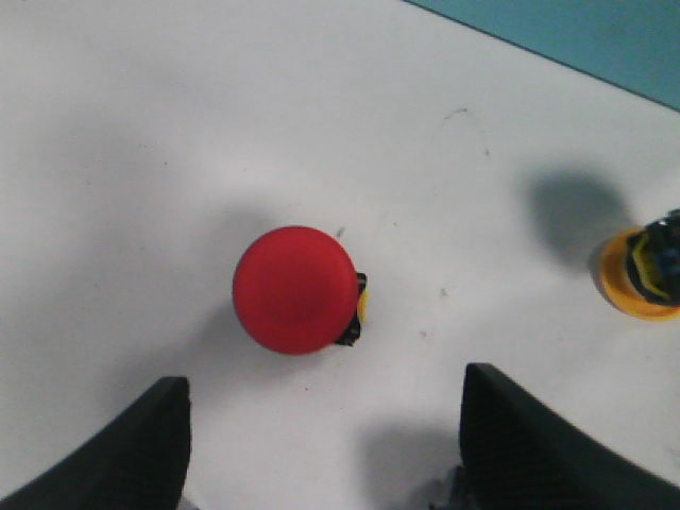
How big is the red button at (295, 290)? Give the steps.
Real span ≈ 3.9 cm
Opposite edges: (295, 226), (295, 353)
Apparent span = 353 − 226 = 127 px
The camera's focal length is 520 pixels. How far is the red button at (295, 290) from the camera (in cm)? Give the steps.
Depth = focal length × real span ÷ apparent span = 520 × 3.9 ÷ 127 = 16.0 cm
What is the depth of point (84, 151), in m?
0.253
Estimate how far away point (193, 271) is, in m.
0.241
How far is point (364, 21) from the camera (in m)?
0.260
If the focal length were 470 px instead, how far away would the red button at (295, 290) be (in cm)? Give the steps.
Depth = focal length × real span ÷ apparent span = 470 × 3.9 ÷ 127 = 14.4 cm
